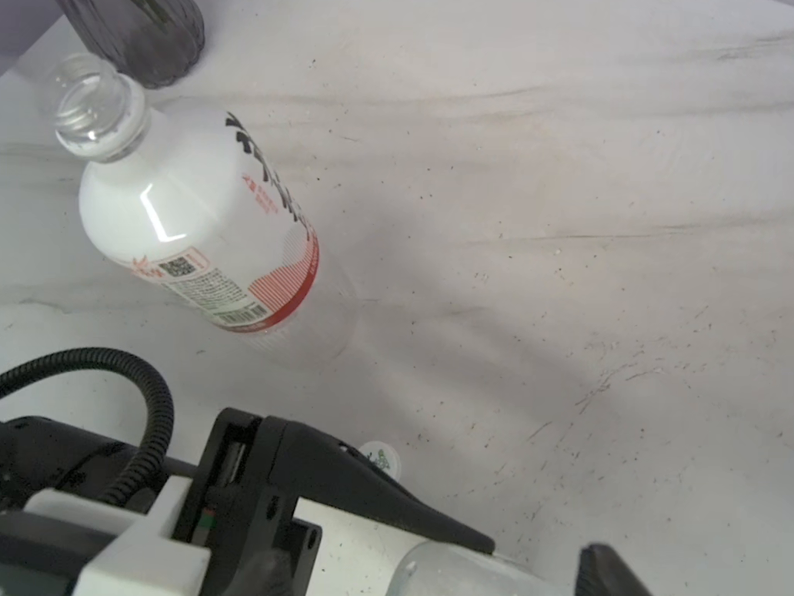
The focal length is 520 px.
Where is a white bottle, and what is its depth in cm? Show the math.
Position in the image: (188, 209)
Opposite edges: (152, 282), (245, 131)
Span in the image = √((245 - 152)² + (282 - 131)²) = 177 px
Actual span ≈ 6.8 cm
Depth = focal length × actual span / span in the image = 520 × 6.8 / 177 = 20.0 cm
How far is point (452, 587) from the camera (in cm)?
16.1
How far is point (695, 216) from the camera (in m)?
0.36
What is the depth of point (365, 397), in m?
0.35
